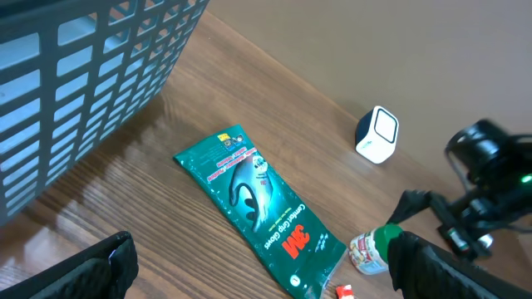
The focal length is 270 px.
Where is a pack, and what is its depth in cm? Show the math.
Location: (300, 252)
Edge pixels: (202, 140), (327, 281)
Size in pixels = √((327 − 202)² + (281 − 140)²) = 188 px
Actual size ≈ 28.8 cm
Depth = focal length × actual size / size in pixels = 270 × 28.8 / 188 = 41.4 cm
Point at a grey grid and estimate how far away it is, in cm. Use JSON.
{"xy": [63, 105], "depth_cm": 20.0}
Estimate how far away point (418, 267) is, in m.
0.083
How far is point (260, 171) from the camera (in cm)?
44.8
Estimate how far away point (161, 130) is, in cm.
41.8
